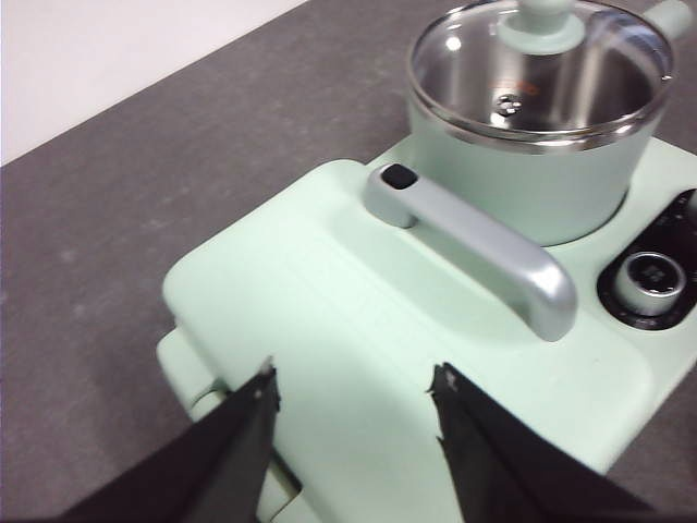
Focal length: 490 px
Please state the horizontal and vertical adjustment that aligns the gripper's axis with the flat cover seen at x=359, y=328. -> Right: 0.1 cm / down: 5.9 cm.
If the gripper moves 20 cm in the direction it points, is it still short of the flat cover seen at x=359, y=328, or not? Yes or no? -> No.
